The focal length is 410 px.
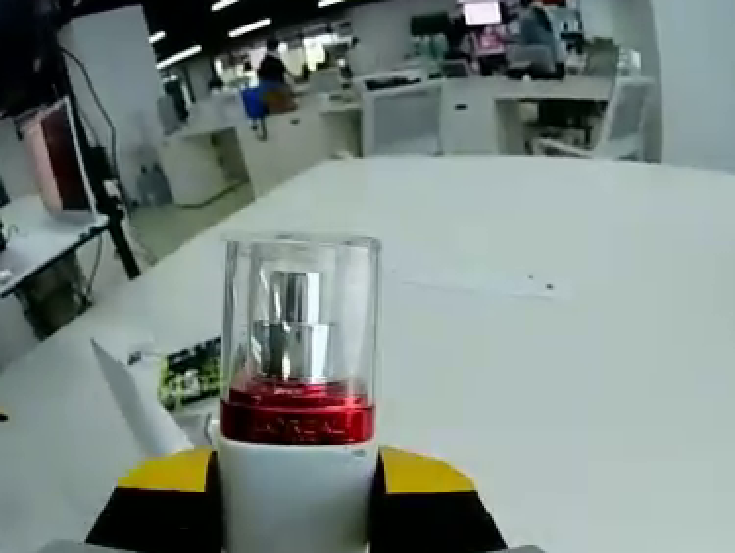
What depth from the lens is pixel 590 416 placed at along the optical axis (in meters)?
0.311

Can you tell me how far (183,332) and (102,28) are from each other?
4960mm

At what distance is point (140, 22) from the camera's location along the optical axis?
3781mm

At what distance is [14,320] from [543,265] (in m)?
1.994

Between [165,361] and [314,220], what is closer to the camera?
[165,361]

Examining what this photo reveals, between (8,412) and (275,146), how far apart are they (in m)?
2.752

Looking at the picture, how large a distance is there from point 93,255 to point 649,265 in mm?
2139

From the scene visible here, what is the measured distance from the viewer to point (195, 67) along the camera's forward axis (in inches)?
189.34

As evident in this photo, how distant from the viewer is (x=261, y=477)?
0.080m

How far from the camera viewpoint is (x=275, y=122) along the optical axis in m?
2.776

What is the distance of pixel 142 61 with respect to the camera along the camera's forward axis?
3.877m

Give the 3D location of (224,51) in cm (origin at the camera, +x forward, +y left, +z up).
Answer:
(489.0, 189.2, 313.8)

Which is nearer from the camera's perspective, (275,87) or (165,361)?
(165,361)

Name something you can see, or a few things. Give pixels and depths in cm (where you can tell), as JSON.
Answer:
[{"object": "white oval bench", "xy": [667, 359]}, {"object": "white pump bottle", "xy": [294, 438], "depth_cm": 8.3}]

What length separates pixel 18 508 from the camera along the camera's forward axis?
26.0 centimetres

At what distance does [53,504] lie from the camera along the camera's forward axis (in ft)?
0.894

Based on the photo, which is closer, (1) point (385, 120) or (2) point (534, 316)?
(2) point (534, 316)

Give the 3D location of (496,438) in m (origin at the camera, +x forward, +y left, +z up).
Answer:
(0.318, -0.112, -0.134)
